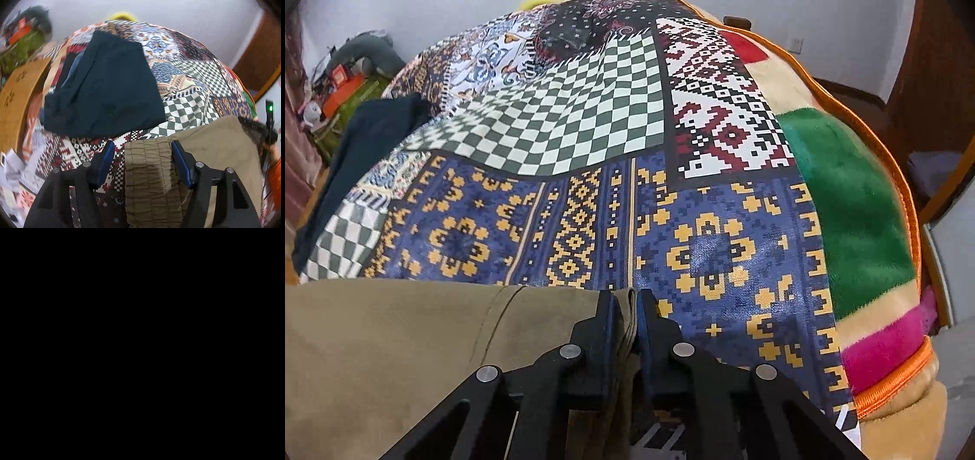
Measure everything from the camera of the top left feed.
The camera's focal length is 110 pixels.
Seen from the camera, which is farther off, the patterned bed blanket at pixel 192,106 or the surface at 162,71?
Answer: The surface at 162,71.
Depth reading at the surface at 136,155?
Answer: About 8.7 cm.
Work out how far the surface at 69,154 is from the camera's viewpoint.
Answer: About 18.1 cm.
Say which is more distant from the camera: the surface at 102,173 or the surface at 153,78.
Answer: The surface at 153,78.
For this image, determine the depth of the surface at 180,188.
Answer: About 7.2 cm.
